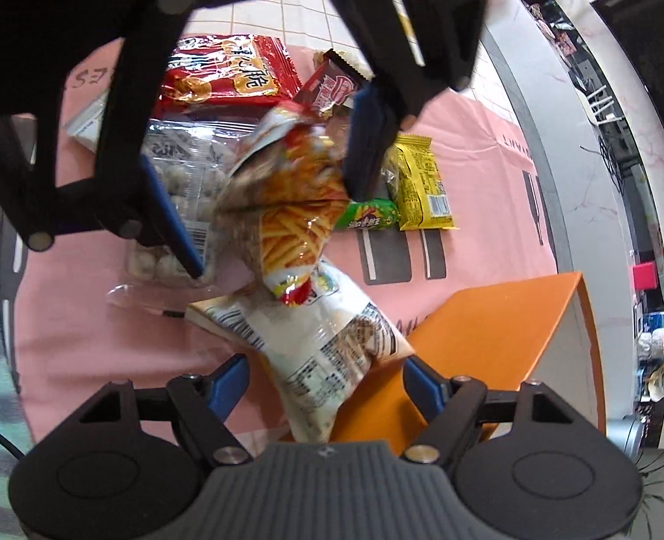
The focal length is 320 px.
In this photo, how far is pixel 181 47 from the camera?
165 mm

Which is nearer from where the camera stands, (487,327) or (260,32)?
(487,327)

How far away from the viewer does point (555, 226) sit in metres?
1.201

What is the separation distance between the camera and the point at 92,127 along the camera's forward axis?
0.476 ft

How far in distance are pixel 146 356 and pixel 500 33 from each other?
2101 millimetres

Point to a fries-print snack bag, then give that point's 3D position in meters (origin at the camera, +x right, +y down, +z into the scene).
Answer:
[288,207], at (-0.017, -0.024, 0.125)

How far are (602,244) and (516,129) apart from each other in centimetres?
118.4

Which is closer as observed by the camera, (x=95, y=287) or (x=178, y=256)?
(x=178, y=256)

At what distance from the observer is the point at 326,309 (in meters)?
0.132

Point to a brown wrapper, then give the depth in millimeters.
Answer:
(332, 88), 182 millimeters

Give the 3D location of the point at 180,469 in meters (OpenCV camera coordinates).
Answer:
(-0.028, 0.037, 0.047)

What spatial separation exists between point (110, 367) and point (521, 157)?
480mm

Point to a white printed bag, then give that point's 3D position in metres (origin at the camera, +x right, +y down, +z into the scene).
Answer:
(327, 351), at (-0.002, 0.032, 0.126)

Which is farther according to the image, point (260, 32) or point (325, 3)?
point (325, 3)

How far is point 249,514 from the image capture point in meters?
0.039

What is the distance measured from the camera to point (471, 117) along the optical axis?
1.059 feet

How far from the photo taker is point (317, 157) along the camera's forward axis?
0.122 metres

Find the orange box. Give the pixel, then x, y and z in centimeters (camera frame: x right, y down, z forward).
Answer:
(506, 330), at (9.7, 3.3, 16.1)

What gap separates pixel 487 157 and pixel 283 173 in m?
0.292

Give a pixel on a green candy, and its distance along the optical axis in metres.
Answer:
(367, 217), 0.214 metres

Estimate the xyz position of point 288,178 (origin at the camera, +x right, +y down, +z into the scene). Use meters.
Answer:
(-0.016, -0.035, 0.121)

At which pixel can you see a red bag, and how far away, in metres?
[228,73], 0.174 metres

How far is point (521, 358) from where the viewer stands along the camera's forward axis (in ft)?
0.429
